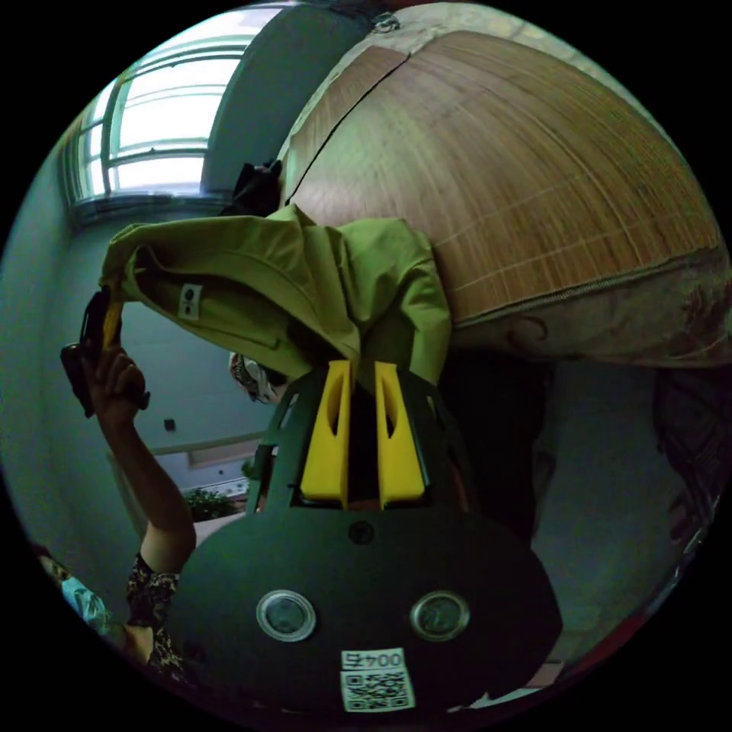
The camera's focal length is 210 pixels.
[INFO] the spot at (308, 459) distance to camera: 2.7 inches
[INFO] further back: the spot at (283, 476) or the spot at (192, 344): The spot at (192, 344)
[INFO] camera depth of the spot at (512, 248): 6.2 inches
